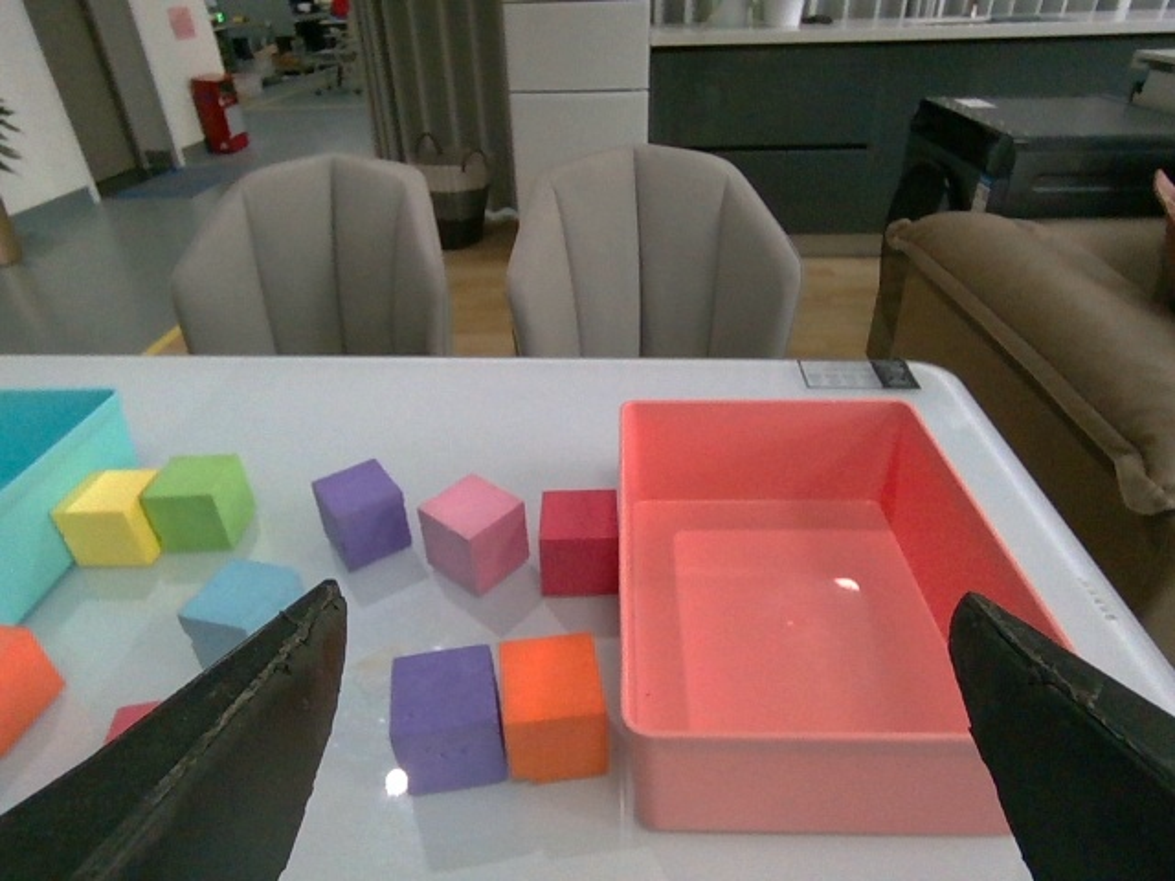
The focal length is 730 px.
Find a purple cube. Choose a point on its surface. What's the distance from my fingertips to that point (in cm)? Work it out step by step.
Where the fingertips would meet: at (645, 613), depth ≈ 10.0 cm
Purple cube: at (445, 718), depth ≈ 41.8 cm
Ahead = object depth - fingertip depth = 41.8 - 10.0 = 31.8 cm
Right of the fingertips ≈ -9.0 cm
Down from the fingertips ≈ 13.2 cm
Total distance = sqrt(ahead^2 + right^2 + down^2) = sqrt(31.8^2 + (-9.0)^2 + 13.2^2) = 35.6 cm
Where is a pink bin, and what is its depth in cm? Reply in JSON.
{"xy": [808, 791], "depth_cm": 38.7}
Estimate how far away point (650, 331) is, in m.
1.160
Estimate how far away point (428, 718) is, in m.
0.418
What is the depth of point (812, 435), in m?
0.635
